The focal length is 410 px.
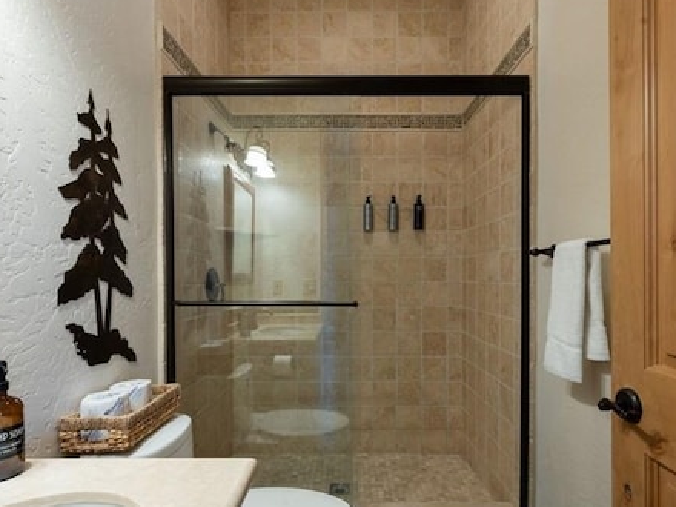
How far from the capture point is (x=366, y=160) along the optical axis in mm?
2499

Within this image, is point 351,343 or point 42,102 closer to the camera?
point 42,102

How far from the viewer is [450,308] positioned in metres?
2.49

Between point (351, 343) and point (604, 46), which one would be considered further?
point (351, 343)

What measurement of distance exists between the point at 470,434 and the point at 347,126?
1843mm

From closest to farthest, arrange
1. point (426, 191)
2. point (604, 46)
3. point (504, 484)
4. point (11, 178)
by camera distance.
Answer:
point (11, 178), point (604, 46), point (504, 484), point (426, 191)

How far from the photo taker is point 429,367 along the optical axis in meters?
2.48

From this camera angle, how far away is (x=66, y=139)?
1112 millimetres

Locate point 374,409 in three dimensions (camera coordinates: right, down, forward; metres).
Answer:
(0.22, 0.95, 2.43)

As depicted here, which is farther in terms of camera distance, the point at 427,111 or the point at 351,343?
the point at 427,111

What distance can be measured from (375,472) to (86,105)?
211 centimetres

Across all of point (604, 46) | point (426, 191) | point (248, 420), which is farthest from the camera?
point (426, 191)

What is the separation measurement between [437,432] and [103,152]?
2242 millimetres

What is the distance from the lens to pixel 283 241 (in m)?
2.11

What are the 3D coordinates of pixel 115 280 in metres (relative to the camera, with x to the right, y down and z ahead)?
(-0.71, 0.09, 1.33)

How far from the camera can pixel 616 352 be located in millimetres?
877

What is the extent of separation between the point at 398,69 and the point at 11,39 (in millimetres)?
2144

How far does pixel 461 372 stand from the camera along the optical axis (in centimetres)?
245

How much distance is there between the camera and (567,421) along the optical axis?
1343 mm

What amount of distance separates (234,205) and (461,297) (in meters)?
1.43

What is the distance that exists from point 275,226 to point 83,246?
1.04m

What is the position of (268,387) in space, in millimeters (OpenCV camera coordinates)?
(-369, 722, 2153)

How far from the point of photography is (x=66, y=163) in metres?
1.11
